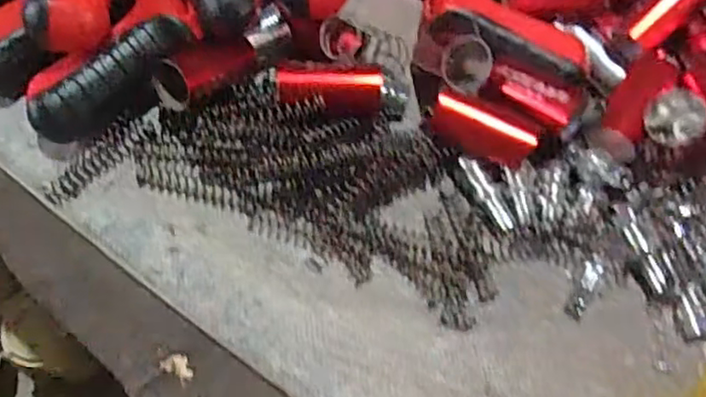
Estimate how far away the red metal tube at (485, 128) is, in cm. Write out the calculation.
Edge pixels: (431, 108), (529, 157)
Real size ≈ 6.7 cm
Size in pixels = √((529 - 431)² + (157 - 108)²) = 110 px
Focal length ≈ 630 px
Distance from the camera = focal length × real size / size in pixels = 630 × 6.7 / 110 = 38.4 cm
